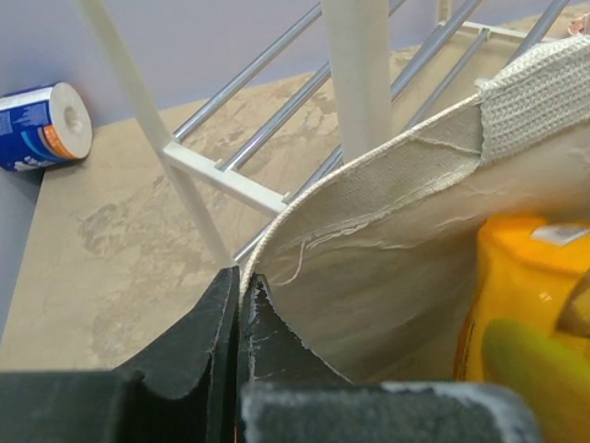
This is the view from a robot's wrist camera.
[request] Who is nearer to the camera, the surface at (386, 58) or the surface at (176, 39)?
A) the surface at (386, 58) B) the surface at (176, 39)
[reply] A)
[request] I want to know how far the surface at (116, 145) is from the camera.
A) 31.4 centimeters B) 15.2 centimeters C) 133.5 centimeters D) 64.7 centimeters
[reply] D)
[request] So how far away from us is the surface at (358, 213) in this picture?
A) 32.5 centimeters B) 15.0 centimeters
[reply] B)
